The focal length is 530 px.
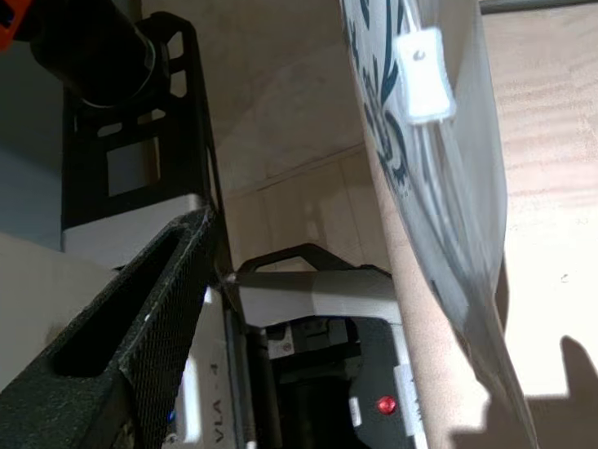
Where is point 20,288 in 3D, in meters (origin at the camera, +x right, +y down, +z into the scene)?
(-0.131, 0.031, 0.268)

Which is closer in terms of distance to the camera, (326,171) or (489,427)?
(489,427)

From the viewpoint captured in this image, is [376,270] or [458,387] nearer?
[458,387]

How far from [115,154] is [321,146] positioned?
31.37 inches

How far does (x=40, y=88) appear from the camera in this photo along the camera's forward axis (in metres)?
1.14

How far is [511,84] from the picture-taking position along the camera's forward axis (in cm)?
30.8

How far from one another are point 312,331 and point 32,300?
67.9cm

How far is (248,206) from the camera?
1358 mm

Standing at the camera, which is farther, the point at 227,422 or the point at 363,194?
the point at 363,194

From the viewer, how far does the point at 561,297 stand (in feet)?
0.84

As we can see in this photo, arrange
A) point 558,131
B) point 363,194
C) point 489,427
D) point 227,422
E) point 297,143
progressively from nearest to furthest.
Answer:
point 489,427 → point 558,131 → point 227,422 → point 363,194 → point 297,143

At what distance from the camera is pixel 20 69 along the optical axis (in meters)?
1.11

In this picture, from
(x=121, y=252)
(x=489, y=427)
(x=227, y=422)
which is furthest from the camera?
(x=121, y=252)

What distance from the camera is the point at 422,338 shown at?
0.926 feet

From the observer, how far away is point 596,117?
280 millimetres

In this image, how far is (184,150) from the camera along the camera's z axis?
52.9 cm

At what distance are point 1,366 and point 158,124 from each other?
1.149 ft

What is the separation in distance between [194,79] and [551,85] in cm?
37.6

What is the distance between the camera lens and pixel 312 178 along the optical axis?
129.5 centimetres

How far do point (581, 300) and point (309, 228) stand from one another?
3.292 ft

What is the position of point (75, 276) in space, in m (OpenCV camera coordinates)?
(-0.121, 0.029, 0.306)

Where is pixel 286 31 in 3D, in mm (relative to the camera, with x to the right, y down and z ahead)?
(-29, -540, 1509)

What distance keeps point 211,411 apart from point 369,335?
1.531 ft
